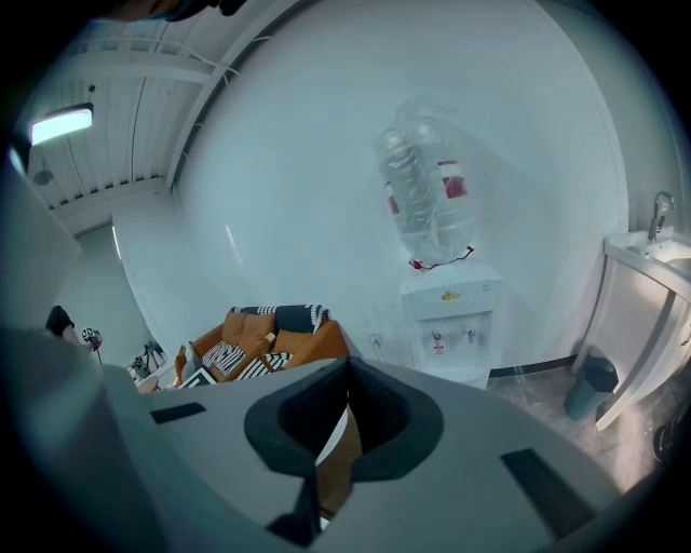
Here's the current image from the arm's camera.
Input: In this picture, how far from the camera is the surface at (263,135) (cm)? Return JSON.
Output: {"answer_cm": 77.7}
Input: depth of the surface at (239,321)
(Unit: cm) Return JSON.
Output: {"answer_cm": 151.5}
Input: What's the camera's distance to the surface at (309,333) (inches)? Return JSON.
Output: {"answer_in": 42.3}
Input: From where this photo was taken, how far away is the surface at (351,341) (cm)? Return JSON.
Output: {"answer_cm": 111.3}
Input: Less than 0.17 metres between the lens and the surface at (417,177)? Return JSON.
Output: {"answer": false}
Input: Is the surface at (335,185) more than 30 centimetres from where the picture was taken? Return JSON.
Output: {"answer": true}
